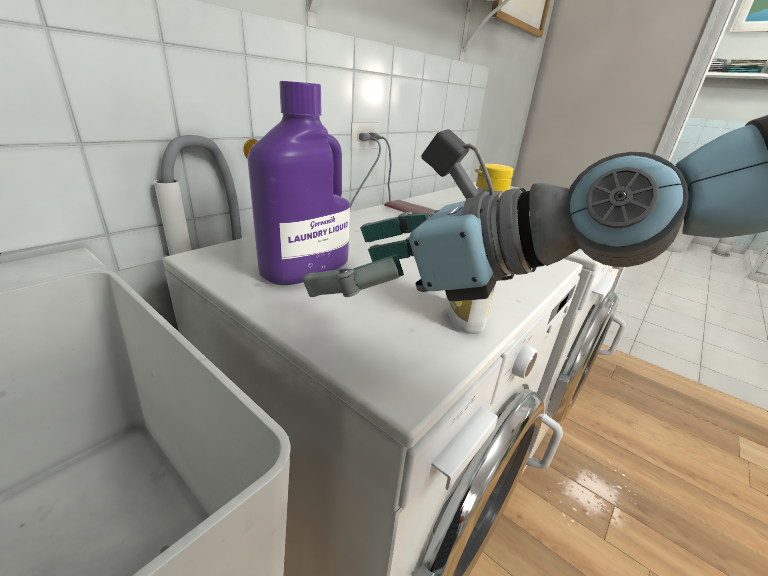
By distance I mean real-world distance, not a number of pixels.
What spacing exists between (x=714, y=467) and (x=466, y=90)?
1672 mm

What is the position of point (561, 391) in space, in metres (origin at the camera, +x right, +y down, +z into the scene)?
(0.472, 0.275, 0.974)

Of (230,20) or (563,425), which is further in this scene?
(563,425)

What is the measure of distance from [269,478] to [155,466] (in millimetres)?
469

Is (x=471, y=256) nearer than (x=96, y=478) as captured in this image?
Yes

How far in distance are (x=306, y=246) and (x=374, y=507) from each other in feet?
1.204

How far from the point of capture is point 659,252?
0.235 meters

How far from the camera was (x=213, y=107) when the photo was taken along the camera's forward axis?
71.5 centimetres

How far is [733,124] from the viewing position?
3.350 m

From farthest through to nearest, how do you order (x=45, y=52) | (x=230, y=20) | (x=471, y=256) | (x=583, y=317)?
(x=583, y=317), (x=230, y=20), (x=45, y=52), (x=471, y=256)

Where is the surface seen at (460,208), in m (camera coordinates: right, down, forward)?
(0.061, -0.063, 0.291)

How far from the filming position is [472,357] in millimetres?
455

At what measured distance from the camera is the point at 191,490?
0.579 m

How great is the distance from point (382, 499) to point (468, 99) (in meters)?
1.400

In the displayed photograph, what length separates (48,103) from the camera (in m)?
0.541

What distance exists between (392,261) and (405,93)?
3.294 ft

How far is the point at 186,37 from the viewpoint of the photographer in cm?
64.1

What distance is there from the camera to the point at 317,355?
437 millimetres

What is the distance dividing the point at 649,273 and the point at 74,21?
11.750 feet

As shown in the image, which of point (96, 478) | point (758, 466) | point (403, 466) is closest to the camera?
point (403, 466)

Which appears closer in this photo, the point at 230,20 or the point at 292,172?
the point at 292,172

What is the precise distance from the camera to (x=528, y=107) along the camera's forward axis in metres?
1.823

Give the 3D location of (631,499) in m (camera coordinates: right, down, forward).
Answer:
(0.824, 0.704, 1.219)
